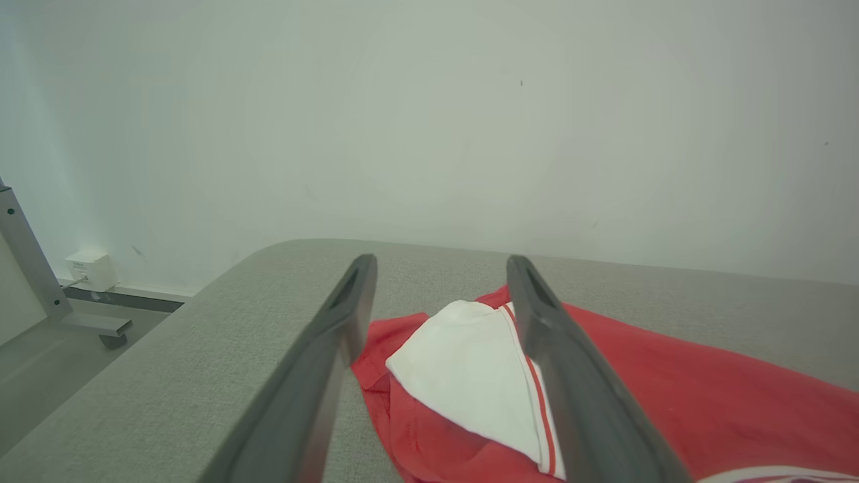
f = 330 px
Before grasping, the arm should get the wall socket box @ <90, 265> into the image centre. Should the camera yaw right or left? Left
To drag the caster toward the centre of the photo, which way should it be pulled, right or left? Right
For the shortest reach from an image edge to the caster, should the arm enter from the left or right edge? Left
